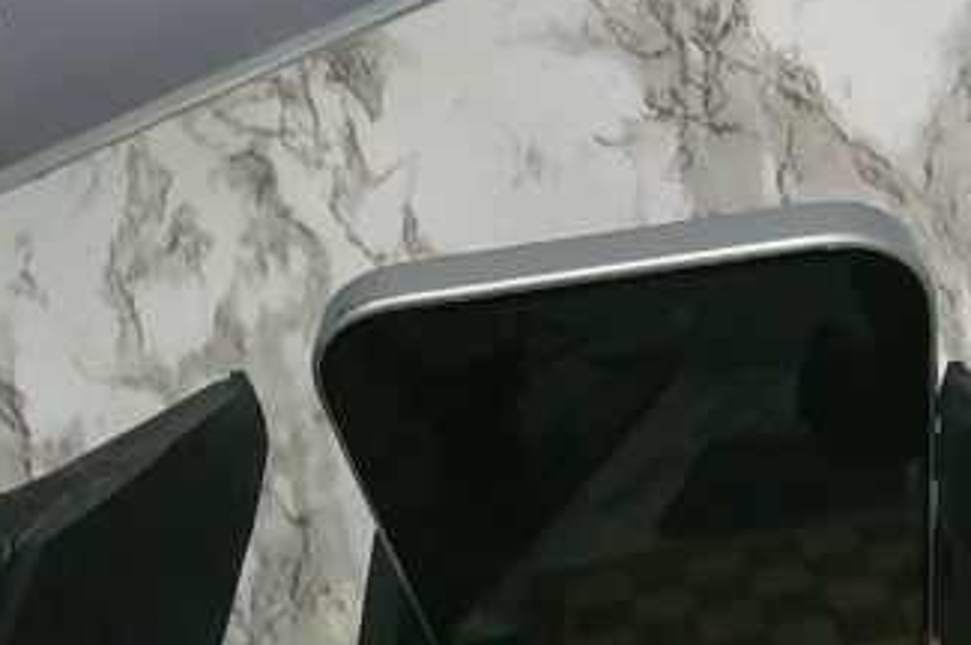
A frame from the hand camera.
**Scanning the photo from its left edge to its right, does the centre come before or after the phone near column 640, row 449?
(1) before
(2) after**
(1) before

**Turning the image 90 degrees clockwise, in which half would the phone land, top or bottom?
(1) top
(2) bottom**
(2) bottom

